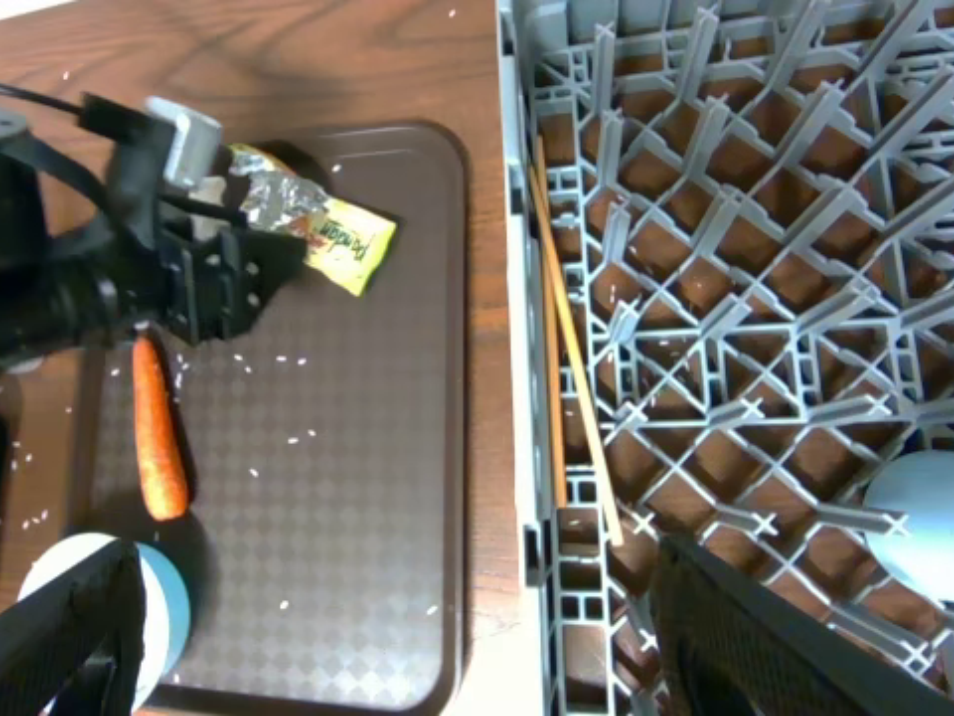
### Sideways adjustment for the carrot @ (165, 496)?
16.5 centimetres to the left

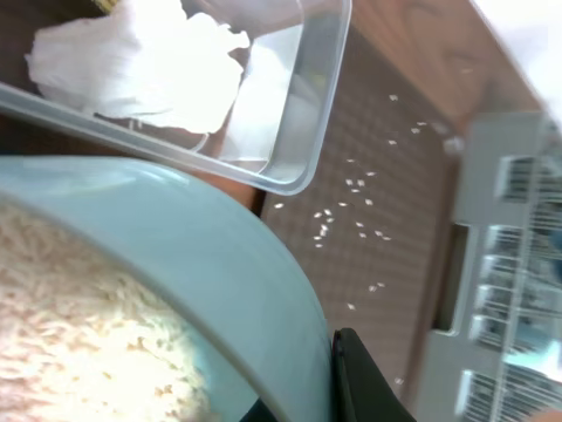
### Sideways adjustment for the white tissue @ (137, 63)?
9.8 centimetres to the left

